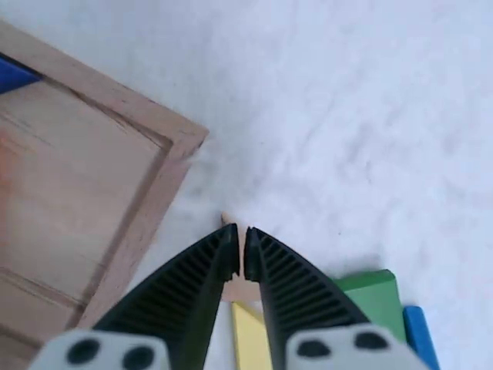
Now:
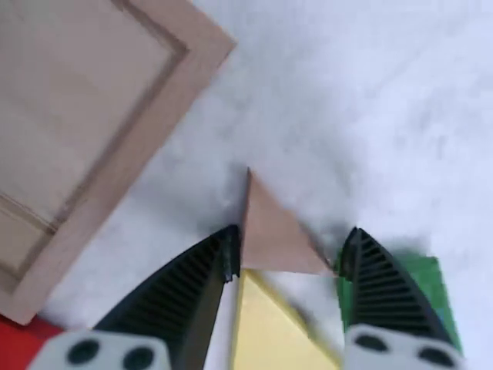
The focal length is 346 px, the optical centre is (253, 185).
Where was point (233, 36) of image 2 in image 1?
[205, 126]
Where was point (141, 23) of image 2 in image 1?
[135, 130]
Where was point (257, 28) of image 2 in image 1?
[223, 117]
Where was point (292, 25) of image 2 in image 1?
[248, 110]
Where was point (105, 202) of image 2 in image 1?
[124, 273]
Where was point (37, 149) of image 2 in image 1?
[64, 240]
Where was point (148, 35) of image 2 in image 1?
[141, 137]
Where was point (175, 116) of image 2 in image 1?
[170, 194]
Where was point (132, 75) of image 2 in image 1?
[133, 168]
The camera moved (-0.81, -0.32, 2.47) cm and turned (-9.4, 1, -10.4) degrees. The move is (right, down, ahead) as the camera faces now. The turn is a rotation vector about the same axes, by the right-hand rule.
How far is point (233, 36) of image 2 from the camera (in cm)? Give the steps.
Match in image 1: (205, 126)
Lens distortion: small
With the camera's turn undone = (205, 126) rotated by (9.4, -1, 10.4) degrees = (214, 57)
Disparity in y = 57 - 36 = 21 px
Pixels from centre = 57 - 185 = -128 px
Depth = (focal length * move down - pixels from centre * move ahead) / disparity = (346 * (-0.32) - (-128) * 2.47) / 21 = (-110.72 - (-316.16)) / 21 = 205.44 / 21 = 9.8 cm
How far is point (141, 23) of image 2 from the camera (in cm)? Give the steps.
Match in image 1: (135, 130)
Lens distortion: small
With the camera's turn undone = (135, 130) rotated by (9.4, -1, 10.4) degrees = (140, 47)
Disparity in y = 47 - 23 = 24 px
Pixels from centre = 47 - 185 = -138 px
Depth = (focal length * move down - pixels from centre * move ahead) / disparity = (346 * (-0.32) - (-138) * 2.47) / 24 = (-110.72 - (-340.86)) / 24 = 230.14 / 24 = 9.6 cm
